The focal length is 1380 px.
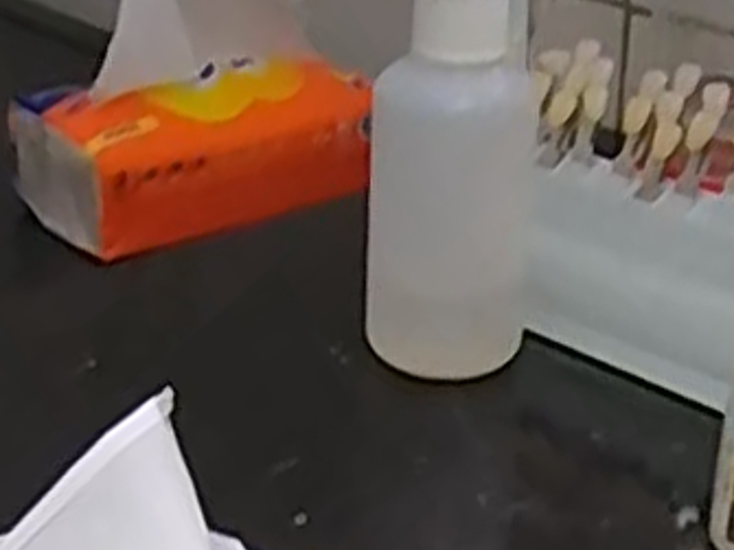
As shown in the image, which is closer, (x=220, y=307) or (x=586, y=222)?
(x=586, y=222)

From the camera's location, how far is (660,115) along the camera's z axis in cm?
42.5

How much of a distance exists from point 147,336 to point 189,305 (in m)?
0.02

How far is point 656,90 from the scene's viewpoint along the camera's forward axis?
426 mm

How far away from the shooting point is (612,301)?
419mm

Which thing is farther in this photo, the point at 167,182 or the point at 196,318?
the point at 167,182

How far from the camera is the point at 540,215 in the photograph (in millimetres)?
402

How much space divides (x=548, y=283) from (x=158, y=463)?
171 mm

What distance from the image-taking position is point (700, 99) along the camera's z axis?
0.42 m

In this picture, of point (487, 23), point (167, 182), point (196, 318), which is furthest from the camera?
point (167, 182)

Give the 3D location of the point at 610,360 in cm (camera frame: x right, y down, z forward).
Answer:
(7.5, 2.6, 42.6)

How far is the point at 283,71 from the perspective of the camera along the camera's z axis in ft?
2.28

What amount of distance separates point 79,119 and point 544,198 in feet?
1.06

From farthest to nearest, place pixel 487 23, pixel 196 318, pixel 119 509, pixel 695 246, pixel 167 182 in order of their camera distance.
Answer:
1. pixel 167 182
2. pixel 196 318
3. pixel 695 246
4. pixel 487 23
5. pixel 119 509

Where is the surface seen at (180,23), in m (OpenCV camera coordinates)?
(-0.091, -0.122, 0.666)

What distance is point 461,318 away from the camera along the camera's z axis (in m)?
0.41

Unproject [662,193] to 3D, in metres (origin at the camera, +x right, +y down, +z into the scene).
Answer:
(0.090, -0.025, 0.422)

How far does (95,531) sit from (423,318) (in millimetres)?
159

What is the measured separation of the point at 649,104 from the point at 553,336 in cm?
7.8

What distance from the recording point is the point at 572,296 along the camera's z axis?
0.42m

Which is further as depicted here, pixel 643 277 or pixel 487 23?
pixel 643 277

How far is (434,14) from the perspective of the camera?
1.230 feet

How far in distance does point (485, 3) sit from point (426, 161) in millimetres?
46
